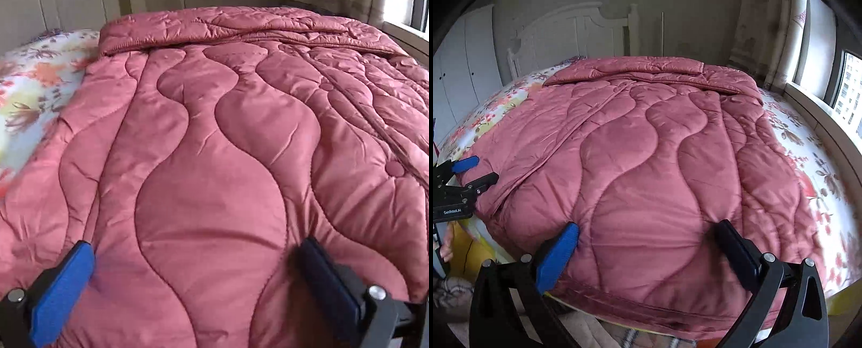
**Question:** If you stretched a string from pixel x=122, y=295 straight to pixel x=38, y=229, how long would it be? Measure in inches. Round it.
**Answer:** 2 in

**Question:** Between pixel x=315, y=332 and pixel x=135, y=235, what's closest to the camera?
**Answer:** pixel x=315, y=332

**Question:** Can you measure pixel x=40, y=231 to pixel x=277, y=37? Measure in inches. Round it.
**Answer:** 14 in

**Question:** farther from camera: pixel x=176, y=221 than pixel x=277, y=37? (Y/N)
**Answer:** N

